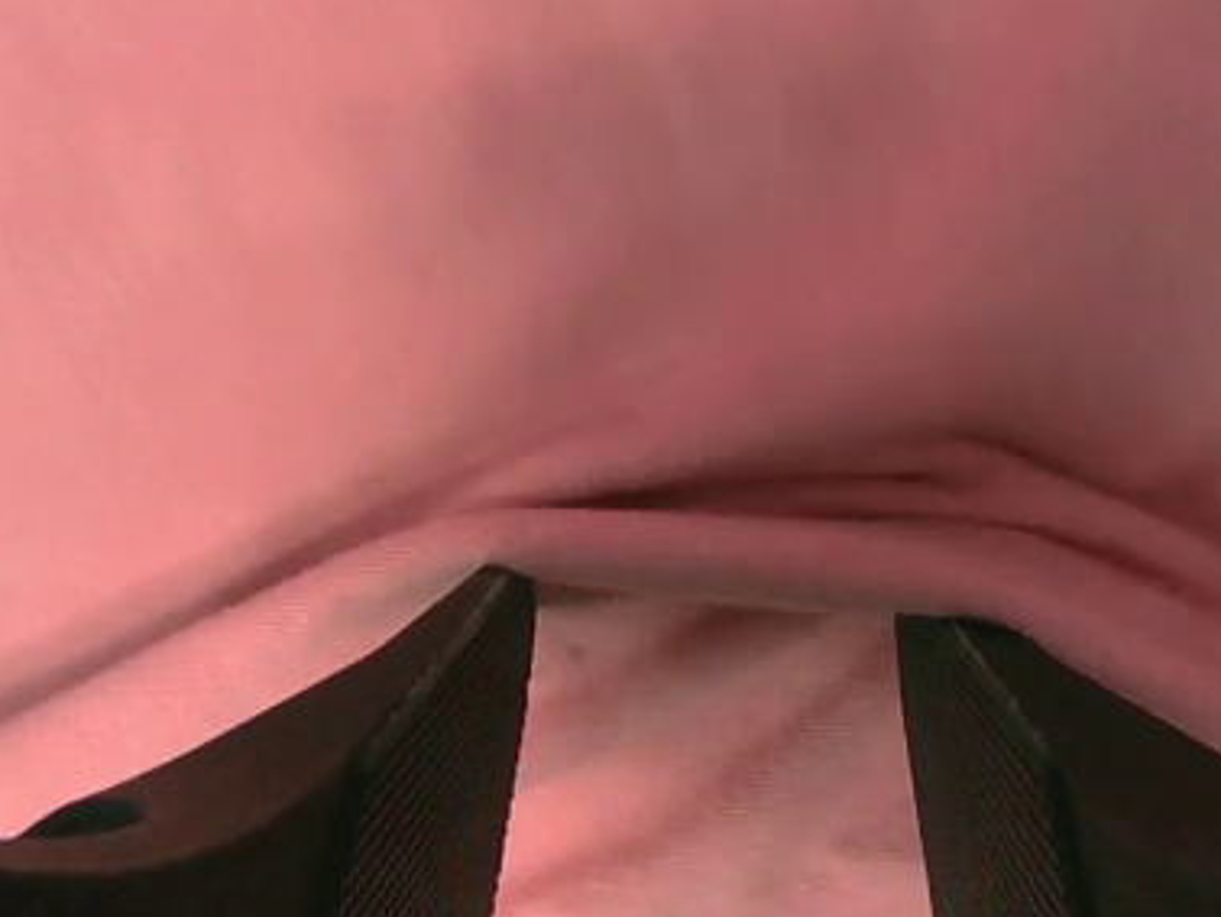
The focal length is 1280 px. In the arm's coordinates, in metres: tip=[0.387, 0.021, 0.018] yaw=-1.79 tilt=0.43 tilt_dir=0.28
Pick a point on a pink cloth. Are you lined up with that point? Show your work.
Pink cloth: pixel (1080, 131)
Where the gripper would land: (711, 583)
Offset right in the picture ≈ 0.035 m
Offset up in the picture ≈ 0.054 m
Picture right, in the arm's axes = (cos(yaw), sin(yaw)) = (cos(-1.79), sin(-1.79)) = (-0.217, -0.976)
Picture up, in the arm's axes = (-sin(yaw), cos(yaw)) = (0.976, -0.217)
Move = offset right · picture right + offset up · picture up = 0.035 · (-0.217, -0.976) + 0.054 · (0.976, -0.217) = (0.045, -0.046) m
Goal = tip + move = (0.387, 0.021) + (0.045, -0.046) = (0.432, -0.025) m
Length of the move = √(0.045² + (-0.046)²) = 0.064 m
Lined up (within 0.02 m)? 0.064 ≥ 0.02, so no
